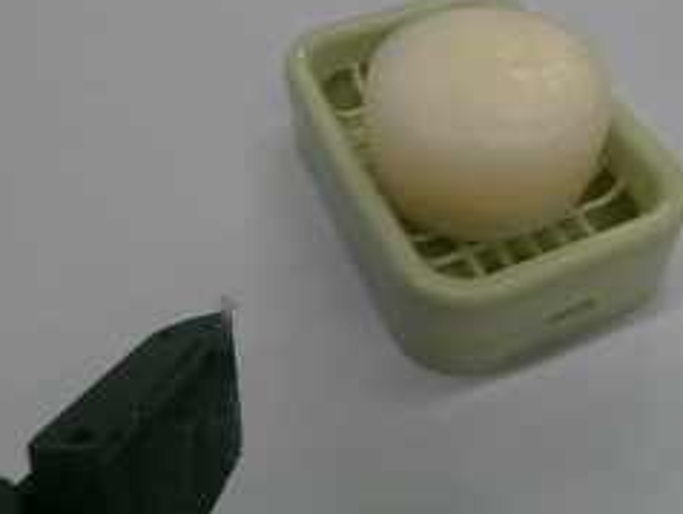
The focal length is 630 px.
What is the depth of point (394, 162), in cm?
15.9
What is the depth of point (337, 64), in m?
0.209
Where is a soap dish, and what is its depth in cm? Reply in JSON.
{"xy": [477, 302], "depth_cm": 14.7}
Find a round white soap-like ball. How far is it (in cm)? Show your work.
Pixel: (486, 101)
Endpoints: (365, 123), (606, 123)
Apparent span = 606 − 365 = 241 px
Actual span ≈ 6.1 cm
Distance = focal length × actual span ÷ apparent span = 630 × 6.1 ÷ 241 = 15.9 cm
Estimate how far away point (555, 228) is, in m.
0.171
